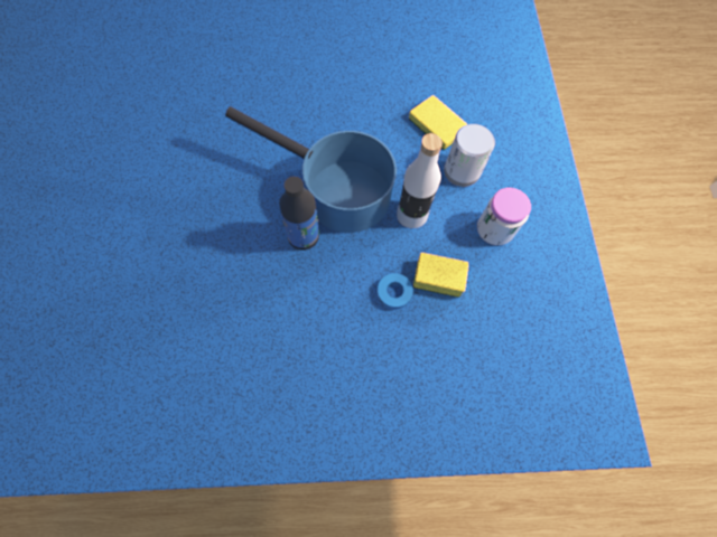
The photo places the sponge at (436, 120) at a depth of 98.6 cm.
From the viewpoint of this photo, the can at (468, 154) is 85.7 cm away.
In terms of distance to the camera, between point (404, 152) and the jar at (503, 216) the larger belongs to point (404, 152).
Measured from the camera, point (471, 132) is 87.2 cm away.
The distance between the lens and point (435, 166) is 76.0 cm.
The scene depth at point (252, 126) is 86.2 cm.
As the crow flies, point (471, 132) to the jar at (503, 216) is 17.6 cm.
The photo places point (654, 516) at a depth of 149.6 cm.
